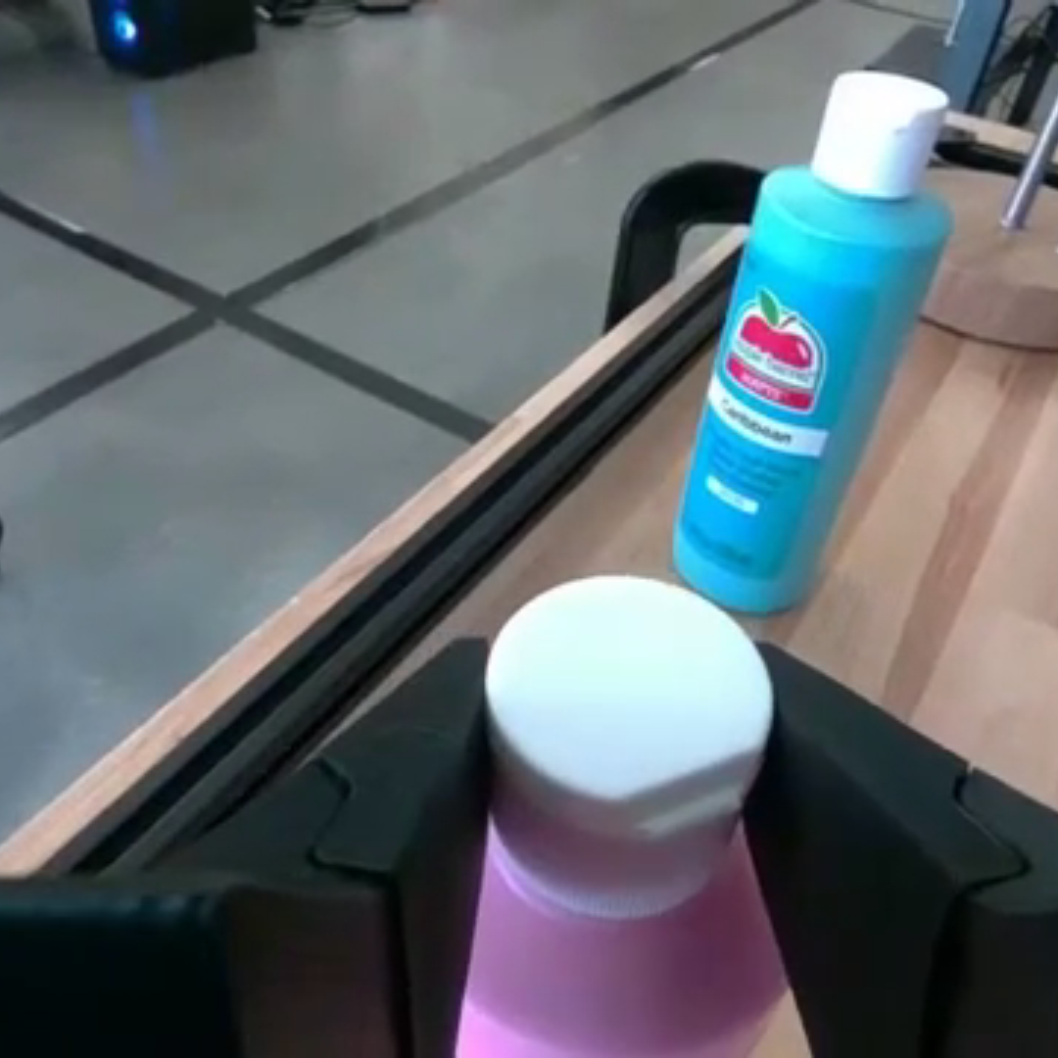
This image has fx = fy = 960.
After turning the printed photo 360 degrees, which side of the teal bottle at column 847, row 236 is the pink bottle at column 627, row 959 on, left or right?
left
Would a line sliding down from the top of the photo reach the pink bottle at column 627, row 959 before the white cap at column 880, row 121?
no
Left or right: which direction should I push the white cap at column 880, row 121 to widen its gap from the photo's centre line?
right
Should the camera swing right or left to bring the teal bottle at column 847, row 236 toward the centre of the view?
right
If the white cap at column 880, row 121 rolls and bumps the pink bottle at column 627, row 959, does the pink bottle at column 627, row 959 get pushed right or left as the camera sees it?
left
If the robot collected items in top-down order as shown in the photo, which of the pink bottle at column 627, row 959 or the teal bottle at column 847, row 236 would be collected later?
the pink bottle
